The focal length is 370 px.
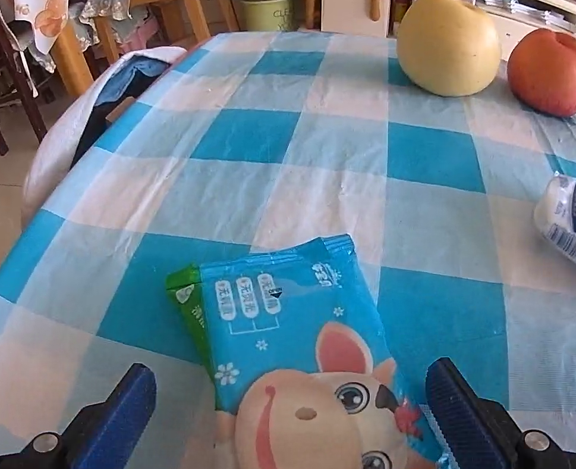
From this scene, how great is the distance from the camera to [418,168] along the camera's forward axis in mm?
187

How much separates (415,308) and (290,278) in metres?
0.052

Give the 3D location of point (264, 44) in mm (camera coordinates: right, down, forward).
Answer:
(-23, -186, 322)

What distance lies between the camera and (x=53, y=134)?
224 mm

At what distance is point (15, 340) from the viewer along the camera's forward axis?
0.431 feet

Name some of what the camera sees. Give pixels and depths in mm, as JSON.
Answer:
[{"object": "checked tablecloth", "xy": [343, 140], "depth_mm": 206}, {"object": "blue cow wrapper", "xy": [314, 402], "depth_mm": 90}]

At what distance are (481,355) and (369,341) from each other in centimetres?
5.3

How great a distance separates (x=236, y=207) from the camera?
6.91 inches

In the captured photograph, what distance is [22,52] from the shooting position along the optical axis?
85.4cm

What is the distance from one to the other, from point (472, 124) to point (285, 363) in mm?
205

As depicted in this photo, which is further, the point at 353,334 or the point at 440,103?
the point at 440,103

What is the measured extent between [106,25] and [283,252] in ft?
4.606

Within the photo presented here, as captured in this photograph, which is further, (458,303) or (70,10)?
(70,10)

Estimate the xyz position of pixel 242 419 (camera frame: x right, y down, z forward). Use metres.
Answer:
(-0.012, 0.048, 0.087)

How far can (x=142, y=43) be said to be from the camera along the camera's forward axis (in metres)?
1.449

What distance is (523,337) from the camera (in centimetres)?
12.0

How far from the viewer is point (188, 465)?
0.330 ft

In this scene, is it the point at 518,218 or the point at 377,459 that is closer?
the point at 377,459
